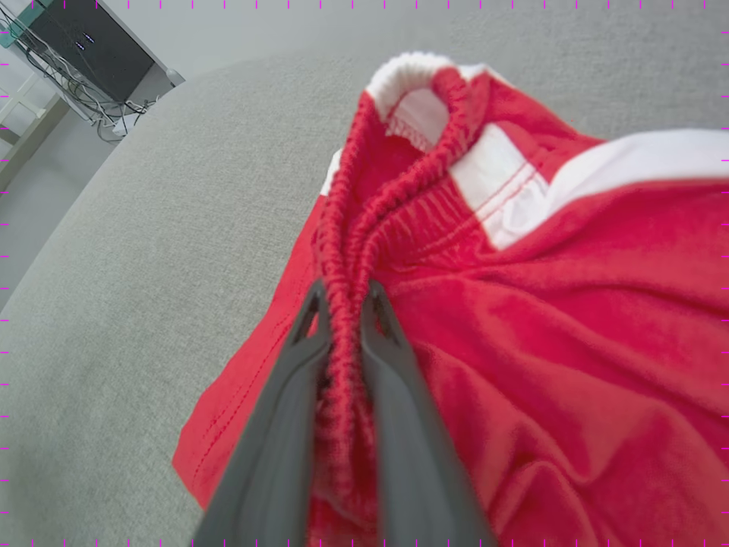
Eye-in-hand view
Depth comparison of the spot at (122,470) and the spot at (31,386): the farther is the spot at (31,386).
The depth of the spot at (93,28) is 1831 millimetres.
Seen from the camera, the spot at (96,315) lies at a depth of 256 millimetres.
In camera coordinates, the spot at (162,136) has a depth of 366 millimetres.
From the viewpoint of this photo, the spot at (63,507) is 193 millimetres away.
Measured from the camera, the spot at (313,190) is 218 millimetres away.
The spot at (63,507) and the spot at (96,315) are 120 millimetres apart.
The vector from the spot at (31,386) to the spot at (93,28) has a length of 2401 millimetres.
